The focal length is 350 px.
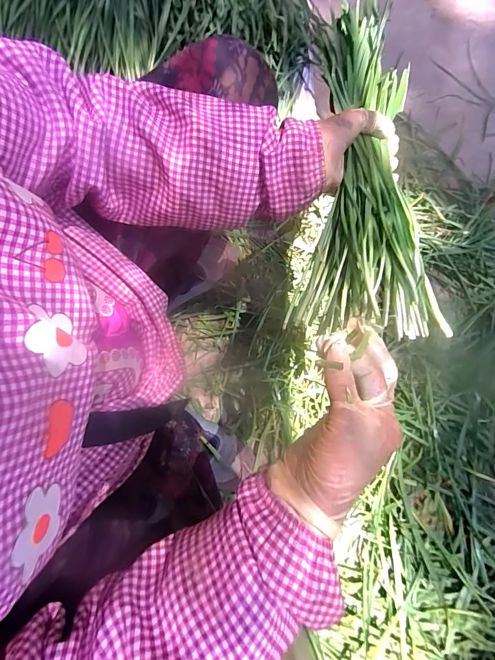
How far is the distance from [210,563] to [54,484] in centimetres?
11.3

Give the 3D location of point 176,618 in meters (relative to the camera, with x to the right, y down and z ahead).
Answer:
(-0.044, 0.176, 0.243)

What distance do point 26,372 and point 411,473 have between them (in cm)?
62.1

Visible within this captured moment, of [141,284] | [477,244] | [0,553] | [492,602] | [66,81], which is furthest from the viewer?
[477,244]

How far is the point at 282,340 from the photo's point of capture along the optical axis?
61.3cm

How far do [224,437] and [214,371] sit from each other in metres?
0.11

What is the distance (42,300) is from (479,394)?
2.261 ft

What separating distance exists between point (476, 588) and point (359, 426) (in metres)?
0.54

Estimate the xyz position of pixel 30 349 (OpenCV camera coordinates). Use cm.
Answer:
(-12.1, 0.9, 20.2)

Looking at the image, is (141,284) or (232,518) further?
(141,284)

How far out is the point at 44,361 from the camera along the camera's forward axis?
20.9 cm

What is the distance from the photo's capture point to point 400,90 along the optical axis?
0.38 m

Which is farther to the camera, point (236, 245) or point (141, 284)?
point (236, 245)

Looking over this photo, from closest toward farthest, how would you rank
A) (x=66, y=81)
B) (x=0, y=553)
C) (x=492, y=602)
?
(x=0, y=553), (x=66, y=81), (x=492, y=602)

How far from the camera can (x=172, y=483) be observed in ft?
1.41

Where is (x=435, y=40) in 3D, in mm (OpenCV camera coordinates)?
(455, -703, 734)

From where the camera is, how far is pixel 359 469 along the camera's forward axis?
0.780 ft

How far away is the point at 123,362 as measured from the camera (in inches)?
12.61

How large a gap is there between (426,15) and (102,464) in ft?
3.76

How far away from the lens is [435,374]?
0.62 m

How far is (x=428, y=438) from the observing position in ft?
2.01

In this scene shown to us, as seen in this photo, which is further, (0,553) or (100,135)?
(100,135)

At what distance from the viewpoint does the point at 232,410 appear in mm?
644
